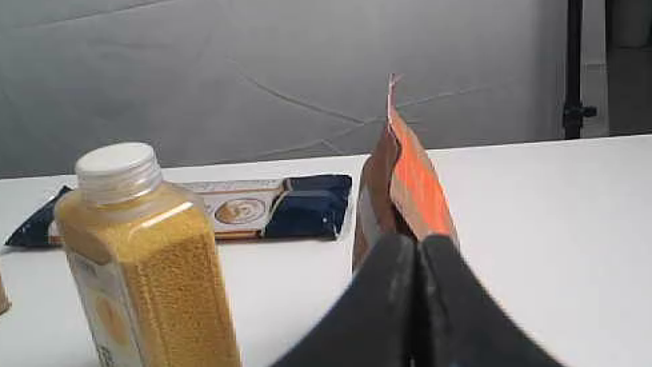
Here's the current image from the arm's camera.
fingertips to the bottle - 26.9 cm
